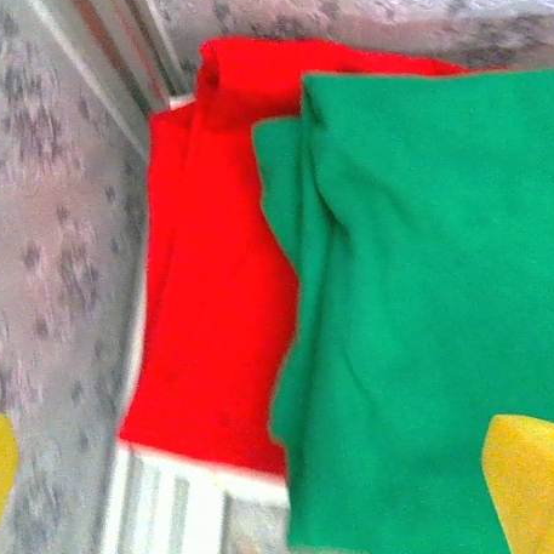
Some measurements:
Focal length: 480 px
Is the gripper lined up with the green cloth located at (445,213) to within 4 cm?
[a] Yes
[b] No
b
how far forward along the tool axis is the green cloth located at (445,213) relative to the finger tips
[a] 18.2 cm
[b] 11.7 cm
b
